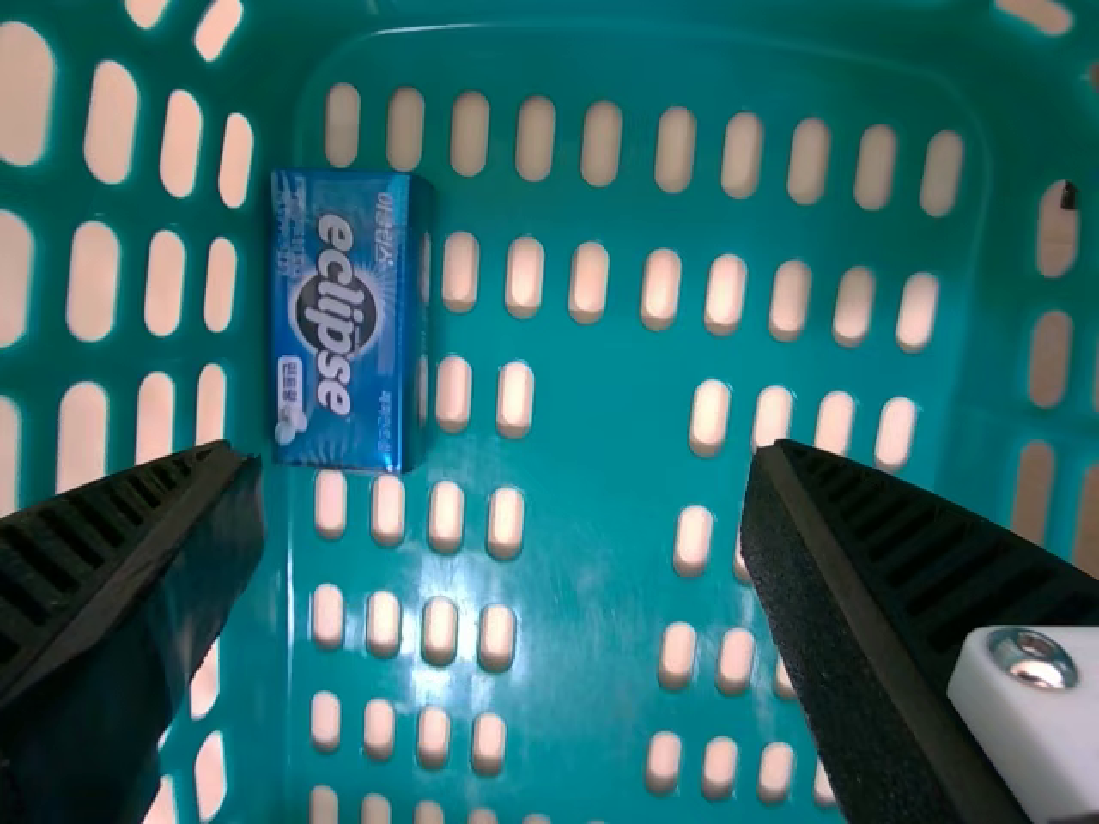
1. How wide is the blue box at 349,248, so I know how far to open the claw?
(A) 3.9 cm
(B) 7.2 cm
(A) 3.9 cm
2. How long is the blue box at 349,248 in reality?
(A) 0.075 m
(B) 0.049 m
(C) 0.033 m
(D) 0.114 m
(A) 0.075 m
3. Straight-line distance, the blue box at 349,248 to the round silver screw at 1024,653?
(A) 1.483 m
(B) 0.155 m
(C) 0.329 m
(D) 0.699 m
(B) 0.155 m
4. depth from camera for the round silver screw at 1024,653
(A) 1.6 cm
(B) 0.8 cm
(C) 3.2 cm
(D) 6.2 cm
(D) 6.2 cm
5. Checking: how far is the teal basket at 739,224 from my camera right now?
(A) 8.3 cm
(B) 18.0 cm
(B) 18.0 cm
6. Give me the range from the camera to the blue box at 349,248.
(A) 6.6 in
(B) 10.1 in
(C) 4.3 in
(A) 6.6 in
